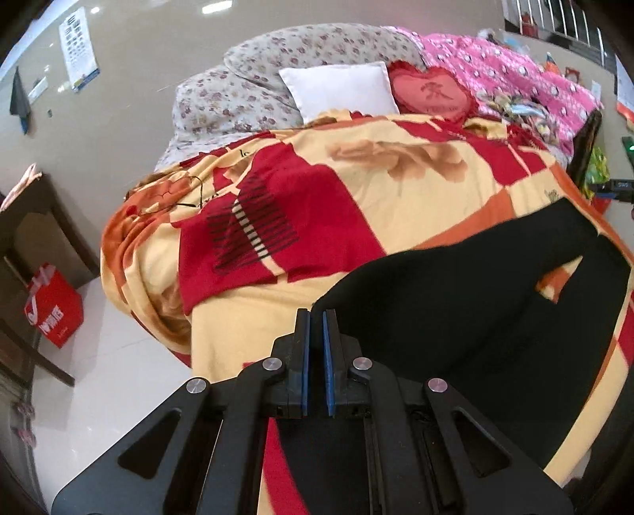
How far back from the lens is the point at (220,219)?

0.270 meters, roughly.

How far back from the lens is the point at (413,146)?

0.305 meters, roughly.

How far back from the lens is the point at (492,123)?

0.602 meters, roughly.

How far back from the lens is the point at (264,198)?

0.277 meters, roughly.

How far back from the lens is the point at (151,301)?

0.321 meters, roughly.

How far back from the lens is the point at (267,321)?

0.221 meters, roughly.

